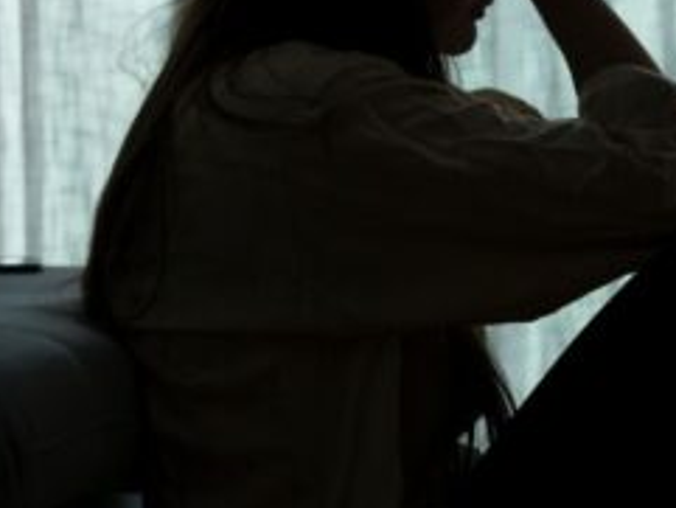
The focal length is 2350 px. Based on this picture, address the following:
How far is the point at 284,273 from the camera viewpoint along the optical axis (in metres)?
1.54

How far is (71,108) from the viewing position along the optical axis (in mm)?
2882

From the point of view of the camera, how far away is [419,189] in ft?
4.91

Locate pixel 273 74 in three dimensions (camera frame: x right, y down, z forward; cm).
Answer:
(-4, -12, 155)

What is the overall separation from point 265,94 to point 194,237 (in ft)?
0.35

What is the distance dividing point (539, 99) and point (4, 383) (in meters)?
1.55

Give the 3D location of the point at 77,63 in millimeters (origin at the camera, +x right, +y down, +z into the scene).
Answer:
(-312, -229, 2880)

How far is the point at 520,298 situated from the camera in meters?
1.51

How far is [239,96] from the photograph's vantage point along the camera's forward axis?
5.08 ft

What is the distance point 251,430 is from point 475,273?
7.3 inches

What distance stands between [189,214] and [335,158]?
0.12 meters

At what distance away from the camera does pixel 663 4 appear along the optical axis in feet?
8.95

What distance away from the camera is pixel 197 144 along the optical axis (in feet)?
5.13

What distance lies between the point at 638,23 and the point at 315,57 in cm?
125

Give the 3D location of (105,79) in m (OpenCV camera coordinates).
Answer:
(-0.28, -0.21, 2.88)

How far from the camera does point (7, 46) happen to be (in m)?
2.93

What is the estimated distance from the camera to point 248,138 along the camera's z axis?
1540mm
